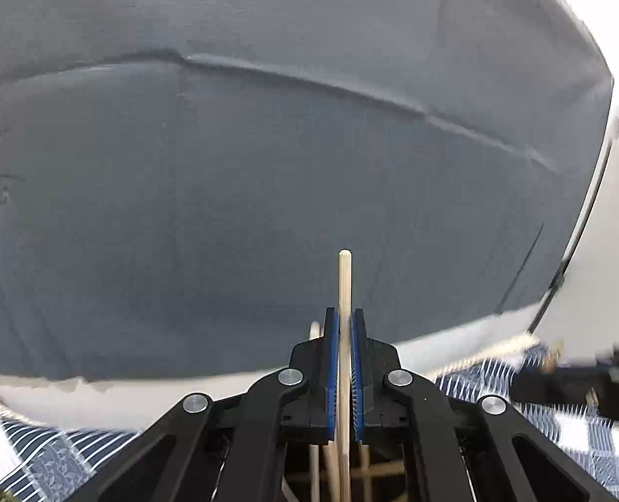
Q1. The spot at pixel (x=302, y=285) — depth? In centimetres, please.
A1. Its depth is about 29.1 cm.

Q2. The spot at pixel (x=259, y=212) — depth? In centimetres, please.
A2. Its depth is about 23.7 cm.

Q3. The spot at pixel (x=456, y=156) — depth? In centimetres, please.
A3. Its depth is about 27.8 cm.

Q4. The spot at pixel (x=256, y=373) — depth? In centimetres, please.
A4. Its depth is about 33.7 cm.

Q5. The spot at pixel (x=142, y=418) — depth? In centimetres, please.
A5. Its depth is about 29.1 cm.

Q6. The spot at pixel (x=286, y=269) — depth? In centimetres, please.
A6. Its depth is about 27.4 cm.

